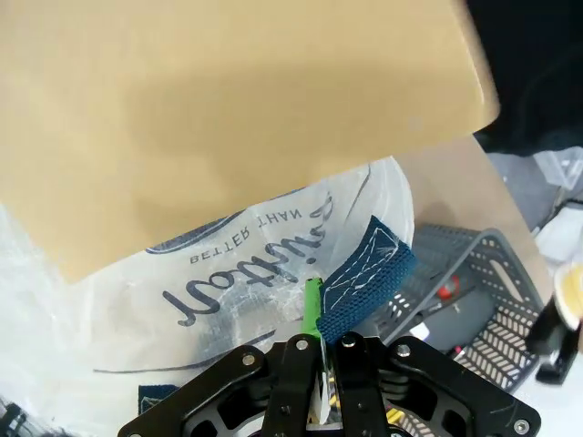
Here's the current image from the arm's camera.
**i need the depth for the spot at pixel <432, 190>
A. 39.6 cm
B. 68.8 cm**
A

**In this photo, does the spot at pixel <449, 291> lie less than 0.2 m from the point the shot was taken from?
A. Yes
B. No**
B

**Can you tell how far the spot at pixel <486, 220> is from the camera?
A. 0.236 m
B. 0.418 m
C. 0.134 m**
B

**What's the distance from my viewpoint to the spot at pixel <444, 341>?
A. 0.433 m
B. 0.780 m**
A

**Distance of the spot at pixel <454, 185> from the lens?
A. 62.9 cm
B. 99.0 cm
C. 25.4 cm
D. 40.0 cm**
D

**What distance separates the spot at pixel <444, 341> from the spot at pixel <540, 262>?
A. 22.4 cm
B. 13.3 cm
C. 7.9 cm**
A

